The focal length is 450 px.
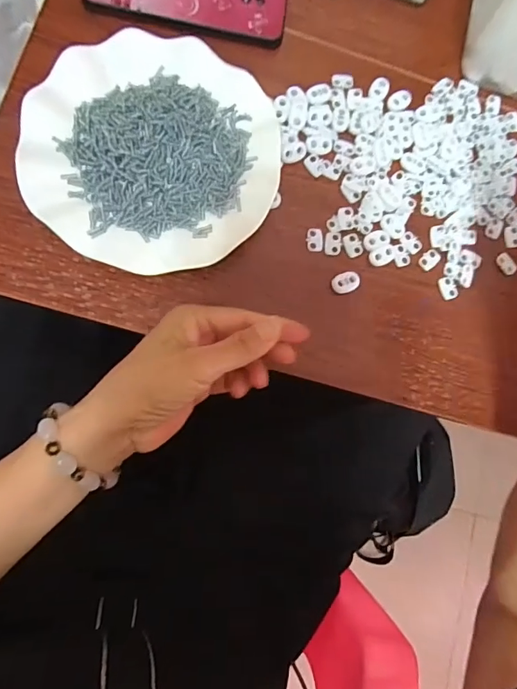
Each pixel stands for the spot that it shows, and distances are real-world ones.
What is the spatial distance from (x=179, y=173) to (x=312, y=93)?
13.8cm

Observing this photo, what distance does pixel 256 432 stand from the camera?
1.353 ft

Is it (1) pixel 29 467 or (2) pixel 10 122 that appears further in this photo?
(2) pixel 10 122

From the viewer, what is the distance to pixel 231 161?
0.350m

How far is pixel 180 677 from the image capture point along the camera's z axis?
1.079 ft

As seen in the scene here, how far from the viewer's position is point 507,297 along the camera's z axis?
383 millimetres

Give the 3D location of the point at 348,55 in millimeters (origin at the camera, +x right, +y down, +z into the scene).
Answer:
(79, -255, 394)

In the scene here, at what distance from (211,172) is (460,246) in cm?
21.5

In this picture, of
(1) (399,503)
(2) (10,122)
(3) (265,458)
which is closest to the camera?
(2) (10,122)

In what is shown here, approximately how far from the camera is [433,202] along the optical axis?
0.383m

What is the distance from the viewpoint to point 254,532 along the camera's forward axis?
0.394 meters

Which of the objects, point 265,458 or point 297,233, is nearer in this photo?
point 297,233

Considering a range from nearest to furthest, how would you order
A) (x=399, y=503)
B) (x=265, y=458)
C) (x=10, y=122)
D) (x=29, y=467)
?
(x=29, y=467) → (x=10, y=122) → (x=265, y=458) → (x=399, y=503)

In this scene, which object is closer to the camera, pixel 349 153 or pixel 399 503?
pixel 349 153

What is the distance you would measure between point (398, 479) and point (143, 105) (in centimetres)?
43.8

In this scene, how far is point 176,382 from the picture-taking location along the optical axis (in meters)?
0.262

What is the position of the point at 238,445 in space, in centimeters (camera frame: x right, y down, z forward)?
(-1.8, 9.0, 40.5)

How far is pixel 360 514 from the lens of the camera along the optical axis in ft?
1.542

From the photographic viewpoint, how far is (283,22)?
382 mm

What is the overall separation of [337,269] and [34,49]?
0.300 m

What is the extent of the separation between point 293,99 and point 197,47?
85 millimetres

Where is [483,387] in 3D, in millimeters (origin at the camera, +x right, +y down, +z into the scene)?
(185, 35, 370)

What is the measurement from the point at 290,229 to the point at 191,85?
13.8cm
